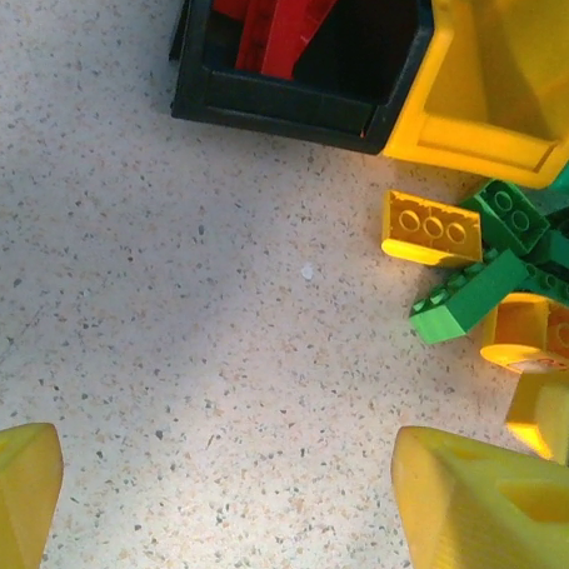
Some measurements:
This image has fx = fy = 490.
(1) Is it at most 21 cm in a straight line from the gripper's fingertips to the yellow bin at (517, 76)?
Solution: no
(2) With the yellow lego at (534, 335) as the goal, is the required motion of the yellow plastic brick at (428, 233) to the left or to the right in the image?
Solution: right
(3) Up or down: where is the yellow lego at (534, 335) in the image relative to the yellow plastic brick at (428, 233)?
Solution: down
